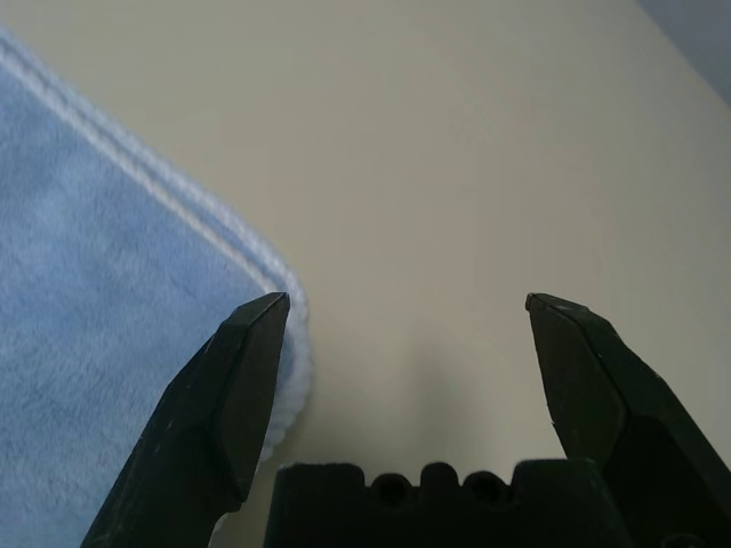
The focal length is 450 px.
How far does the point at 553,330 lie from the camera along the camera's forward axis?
107 millimetres

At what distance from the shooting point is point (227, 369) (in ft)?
0.28

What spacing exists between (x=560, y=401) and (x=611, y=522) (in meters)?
0.05

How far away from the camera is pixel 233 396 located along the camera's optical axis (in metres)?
0.08

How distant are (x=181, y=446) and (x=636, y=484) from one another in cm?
7.6

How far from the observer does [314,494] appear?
0.06 m

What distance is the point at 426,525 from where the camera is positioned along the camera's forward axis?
5.6cm

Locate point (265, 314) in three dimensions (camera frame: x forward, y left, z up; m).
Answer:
(0.107, 0.022, -0.009)

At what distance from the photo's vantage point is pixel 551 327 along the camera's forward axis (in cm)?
10.9

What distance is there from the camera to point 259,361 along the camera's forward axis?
0.10m

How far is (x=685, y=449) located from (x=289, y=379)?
12.7cm

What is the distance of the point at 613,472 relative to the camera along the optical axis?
80 mm

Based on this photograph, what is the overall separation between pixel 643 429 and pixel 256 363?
74 millimetres

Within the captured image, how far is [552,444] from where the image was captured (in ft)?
0.76

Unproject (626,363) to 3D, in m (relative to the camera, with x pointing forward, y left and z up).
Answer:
(0.085, -0.051, -0.017)

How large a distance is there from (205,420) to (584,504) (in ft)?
0.19

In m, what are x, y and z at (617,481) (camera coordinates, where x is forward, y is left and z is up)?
(0.080, -0.046, -0.037)
